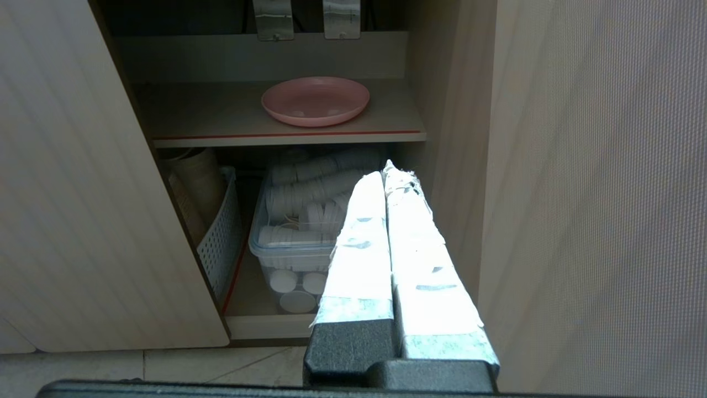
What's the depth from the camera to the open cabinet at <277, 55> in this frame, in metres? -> around 0.770m
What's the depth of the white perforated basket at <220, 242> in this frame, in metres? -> around 0.826m
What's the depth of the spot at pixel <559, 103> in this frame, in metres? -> around 0.254m
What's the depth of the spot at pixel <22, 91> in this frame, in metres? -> around 0.408m
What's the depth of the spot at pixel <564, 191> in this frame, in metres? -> around 0.260m
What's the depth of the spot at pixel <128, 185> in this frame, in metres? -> around 0.498m
